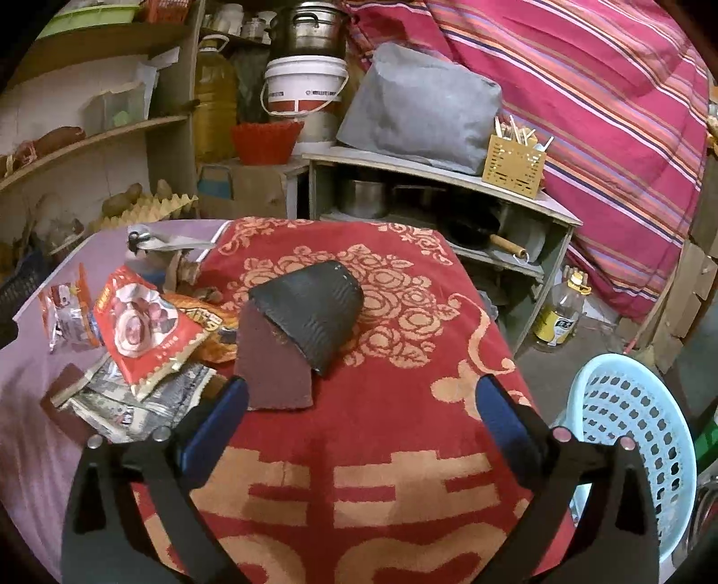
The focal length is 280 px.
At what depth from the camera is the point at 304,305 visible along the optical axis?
7.62 inches

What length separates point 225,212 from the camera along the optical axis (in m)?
0.711

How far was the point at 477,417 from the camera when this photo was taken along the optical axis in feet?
0.570

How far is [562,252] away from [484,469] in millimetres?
689

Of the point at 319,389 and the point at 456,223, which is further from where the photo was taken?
the point at 456,223

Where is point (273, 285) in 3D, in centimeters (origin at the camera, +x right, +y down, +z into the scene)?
(-6.7, -0.7, 20.7)

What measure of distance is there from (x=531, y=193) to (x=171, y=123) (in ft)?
3.352

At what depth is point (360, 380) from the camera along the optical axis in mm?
197

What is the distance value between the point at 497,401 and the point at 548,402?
927 millimetres

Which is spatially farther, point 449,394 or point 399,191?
point 399,191

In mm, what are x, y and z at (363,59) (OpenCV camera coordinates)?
(13, -934, 799)

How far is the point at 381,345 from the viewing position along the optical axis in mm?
228

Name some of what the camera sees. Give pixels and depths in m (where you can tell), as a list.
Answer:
- red snack bag (143, 324): 0.155 m
- light blue basket (628, 431)

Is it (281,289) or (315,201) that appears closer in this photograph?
(281,289)

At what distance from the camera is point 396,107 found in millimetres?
639

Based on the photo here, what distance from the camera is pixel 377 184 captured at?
2.574 feet

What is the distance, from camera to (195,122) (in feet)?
1.910

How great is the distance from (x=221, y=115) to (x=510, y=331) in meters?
1.245
